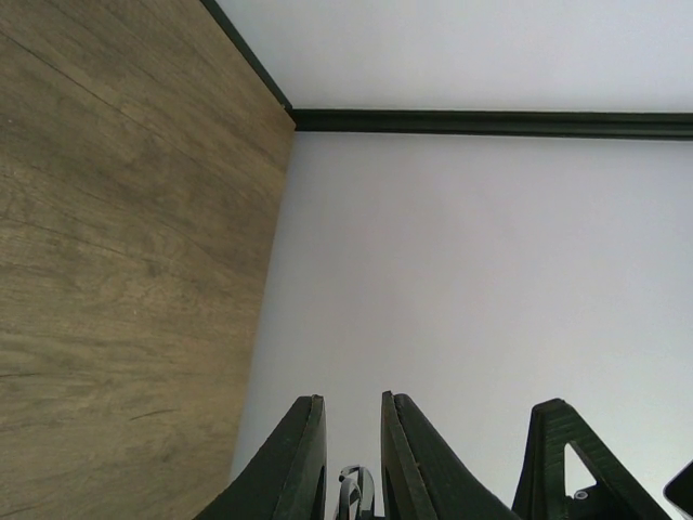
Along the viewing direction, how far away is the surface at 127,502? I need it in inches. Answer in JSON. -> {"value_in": 17.2}
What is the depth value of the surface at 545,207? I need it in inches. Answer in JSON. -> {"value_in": 25.4}
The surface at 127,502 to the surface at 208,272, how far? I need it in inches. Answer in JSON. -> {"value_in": 10.3}
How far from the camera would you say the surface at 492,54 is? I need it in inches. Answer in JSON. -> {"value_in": 21.3}
